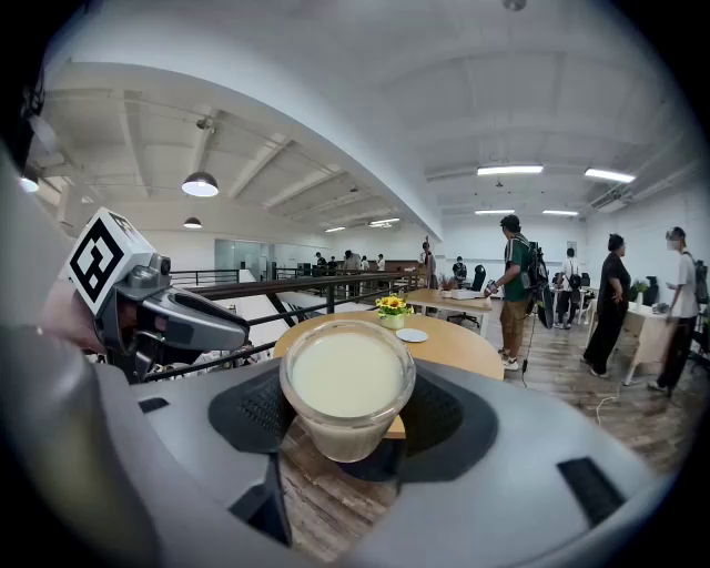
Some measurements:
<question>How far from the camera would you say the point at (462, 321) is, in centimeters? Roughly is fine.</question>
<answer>307</answer>
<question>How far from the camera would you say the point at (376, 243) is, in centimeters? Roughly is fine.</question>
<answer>671</answer>
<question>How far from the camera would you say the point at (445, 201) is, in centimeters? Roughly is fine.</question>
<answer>499</answer>
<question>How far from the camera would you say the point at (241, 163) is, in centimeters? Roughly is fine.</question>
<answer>335</answer>
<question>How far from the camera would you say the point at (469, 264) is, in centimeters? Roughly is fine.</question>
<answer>537</answer>
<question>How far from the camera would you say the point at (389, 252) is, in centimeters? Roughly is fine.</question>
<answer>662</answer>
